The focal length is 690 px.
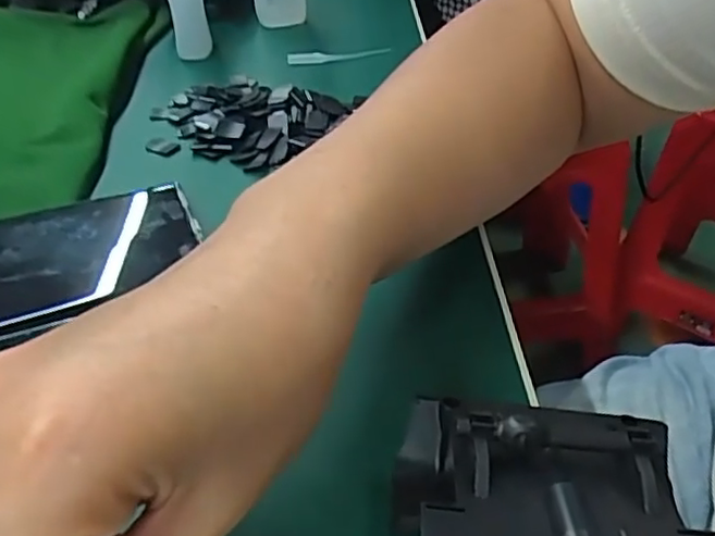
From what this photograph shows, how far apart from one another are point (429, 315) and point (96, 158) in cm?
18.1

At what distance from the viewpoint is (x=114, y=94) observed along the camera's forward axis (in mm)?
377

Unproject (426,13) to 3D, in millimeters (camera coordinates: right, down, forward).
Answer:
(89, -328, 881)

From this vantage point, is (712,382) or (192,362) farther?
(712,382)

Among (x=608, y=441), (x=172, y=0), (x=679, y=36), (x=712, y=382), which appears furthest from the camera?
(x=172, y=0)

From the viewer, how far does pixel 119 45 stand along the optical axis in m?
0.417

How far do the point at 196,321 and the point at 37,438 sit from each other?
3.5 centimetres

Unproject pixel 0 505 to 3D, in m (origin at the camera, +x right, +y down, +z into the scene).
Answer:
(-0.057, 0.038, 0.116)

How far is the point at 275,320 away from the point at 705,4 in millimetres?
180

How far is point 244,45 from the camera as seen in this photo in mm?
468

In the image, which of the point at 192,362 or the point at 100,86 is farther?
the point at 100,86

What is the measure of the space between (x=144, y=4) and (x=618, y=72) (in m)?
0.349

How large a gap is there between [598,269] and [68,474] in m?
1.071

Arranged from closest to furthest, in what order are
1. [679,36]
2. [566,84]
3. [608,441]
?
[608,441], [679,36], [566,84]

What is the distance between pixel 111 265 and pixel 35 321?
3.3cm

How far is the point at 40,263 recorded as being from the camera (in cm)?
26.3

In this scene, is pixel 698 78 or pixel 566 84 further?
pixel 566 84

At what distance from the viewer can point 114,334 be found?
134mm

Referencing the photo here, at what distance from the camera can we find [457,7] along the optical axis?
0.849 m

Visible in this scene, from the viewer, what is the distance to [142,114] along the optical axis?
37.9cm

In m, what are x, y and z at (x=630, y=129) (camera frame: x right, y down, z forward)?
(0.116, -0.059, 0.285)

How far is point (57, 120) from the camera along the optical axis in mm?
354

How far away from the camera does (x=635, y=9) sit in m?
0.233
